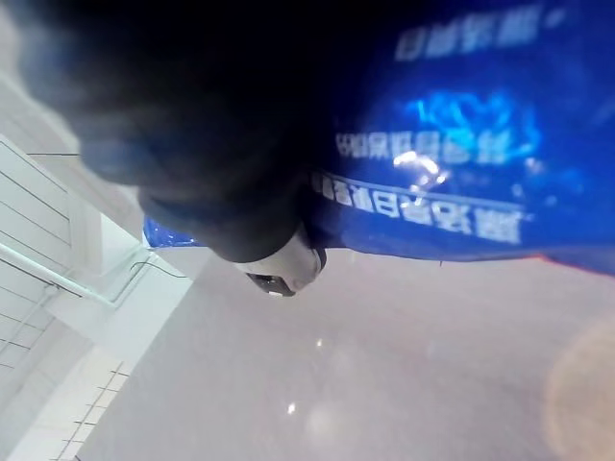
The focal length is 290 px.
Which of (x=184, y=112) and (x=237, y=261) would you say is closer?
(x=184, y=112)

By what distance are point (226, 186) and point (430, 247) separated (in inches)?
1.79

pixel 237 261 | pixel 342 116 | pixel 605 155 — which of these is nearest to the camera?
pixel 605 155

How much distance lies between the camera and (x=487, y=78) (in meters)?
0.044

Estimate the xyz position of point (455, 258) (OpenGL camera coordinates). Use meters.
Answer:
(0.034, -0.004, -0.063)

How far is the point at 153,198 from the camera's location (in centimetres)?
6.3

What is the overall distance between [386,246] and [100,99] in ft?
0.200

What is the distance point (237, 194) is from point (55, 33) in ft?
0.122

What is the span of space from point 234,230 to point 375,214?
34mm

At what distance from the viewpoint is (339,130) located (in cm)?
6.1

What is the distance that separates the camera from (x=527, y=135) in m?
0.044

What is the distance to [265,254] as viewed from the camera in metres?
0.087

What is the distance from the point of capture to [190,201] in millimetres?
63

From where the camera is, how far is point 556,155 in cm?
4.3

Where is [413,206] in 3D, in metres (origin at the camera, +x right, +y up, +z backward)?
(0.023, 0.007, -0.059)

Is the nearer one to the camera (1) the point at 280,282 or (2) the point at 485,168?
(2) the point at 485,168

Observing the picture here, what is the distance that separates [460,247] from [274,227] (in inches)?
1.72

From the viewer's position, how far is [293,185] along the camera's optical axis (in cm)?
7.2

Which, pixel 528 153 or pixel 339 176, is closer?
pixel 528 153

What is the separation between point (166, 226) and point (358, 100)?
52 millimetres

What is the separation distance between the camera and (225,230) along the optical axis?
7.1 centimetres

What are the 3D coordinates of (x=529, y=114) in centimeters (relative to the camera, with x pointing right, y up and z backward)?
(3.4, 1.9, -4.3)

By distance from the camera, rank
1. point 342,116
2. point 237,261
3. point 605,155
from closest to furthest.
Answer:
point 605,155
point 342,116
point 237,261
